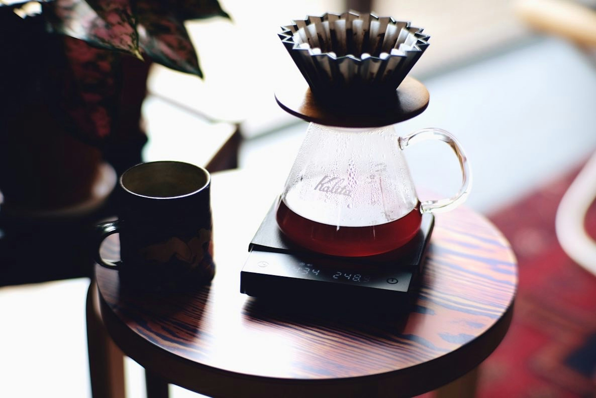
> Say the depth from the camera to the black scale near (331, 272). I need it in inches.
31.7 in.
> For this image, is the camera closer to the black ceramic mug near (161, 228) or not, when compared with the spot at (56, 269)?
Yes.
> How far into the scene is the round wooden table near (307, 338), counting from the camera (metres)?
0.778 m.
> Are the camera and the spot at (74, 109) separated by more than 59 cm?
Yes.
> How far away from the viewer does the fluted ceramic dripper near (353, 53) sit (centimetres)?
82.7 cm.
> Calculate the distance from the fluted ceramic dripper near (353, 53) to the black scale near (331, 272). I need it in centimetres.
17.4 cm.
